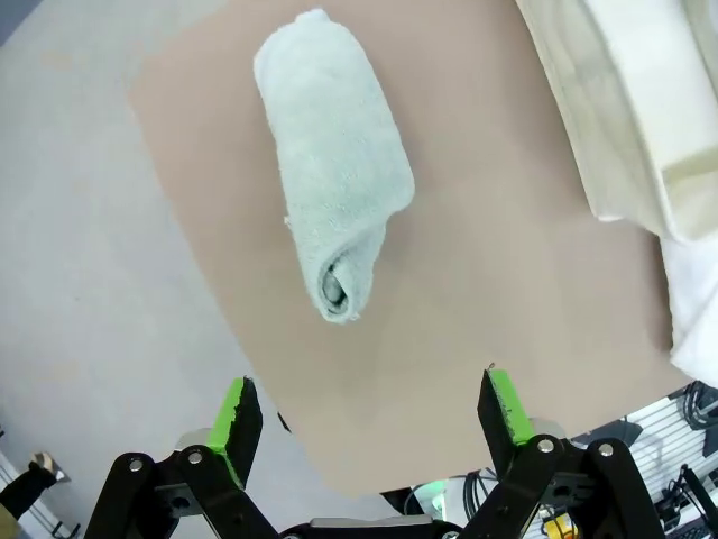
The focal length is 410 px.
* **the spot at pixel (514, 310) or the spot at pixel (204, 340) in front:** the spot at pixel (514, 310)
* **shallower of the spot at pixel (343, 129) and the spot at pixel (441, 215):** the spot at pixel (343, 129)
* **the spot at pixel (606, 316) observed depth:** 38.2 cm
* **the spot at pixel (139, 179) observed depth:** 130.4 cm
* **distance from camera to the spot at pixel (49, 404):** 183.2 cm
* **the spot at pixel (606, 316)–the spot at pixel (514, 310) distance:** 11.1 cm
